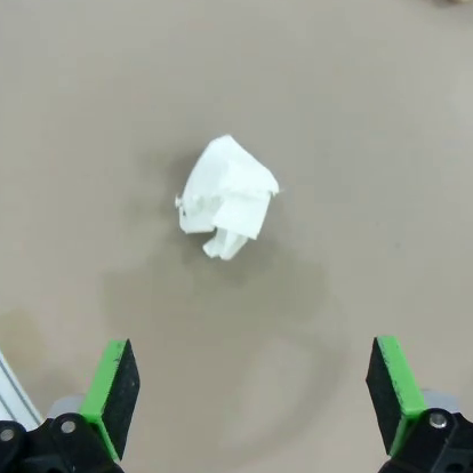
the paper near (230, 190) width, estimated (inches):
2.3
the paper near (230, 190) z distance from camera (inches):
10.3
